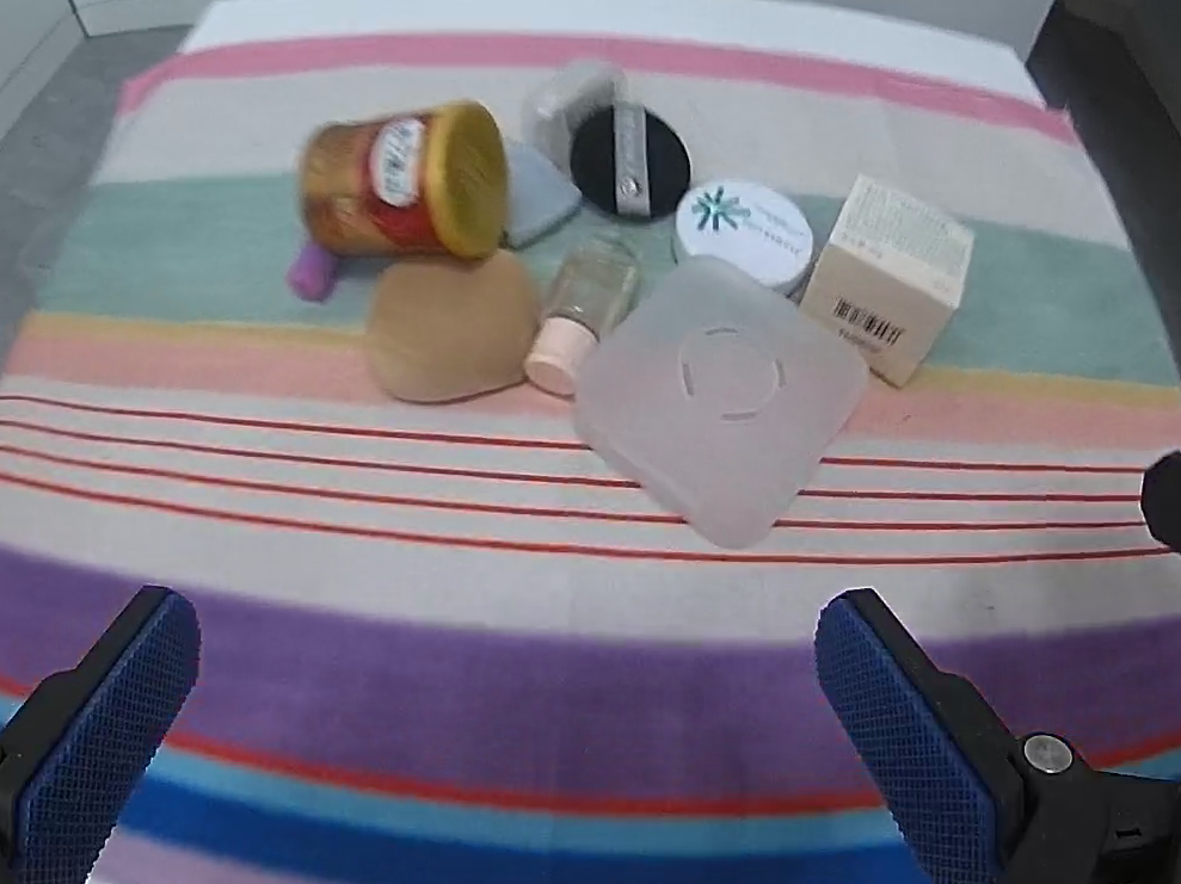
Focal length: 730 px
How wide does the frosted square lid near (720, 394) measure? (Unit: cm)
7.9 centimeters.
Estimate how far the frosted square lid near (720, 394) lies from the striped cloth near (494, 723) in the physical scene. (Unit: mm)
123 millimeters.
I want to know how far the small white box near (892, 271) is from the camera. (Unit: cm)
21.5 centimeters.
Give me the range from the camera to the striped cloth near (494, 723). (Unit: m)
0.202 meters.
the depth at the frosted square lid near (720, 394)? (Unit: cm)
22.5 centimeters.
